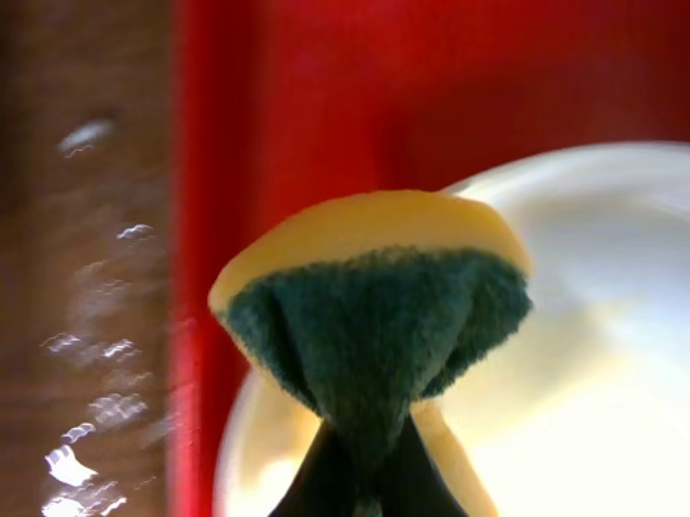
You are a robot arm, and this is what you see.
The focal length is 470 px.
distance the spot at pixel (499, 178) to the spot at pixel (670, 427) (cm)	9
the spot at pixel (38, 152) / the spot at pixel (151, 32) distance (cm)	4
the spot at pixel (245, 229) camera depth (cm)	13
viewer distance to the spot at pixel (532, 331) (cm)	13
range the spot at pixel (532, 331) to the spot at pixel (245, 229) (cm)	8
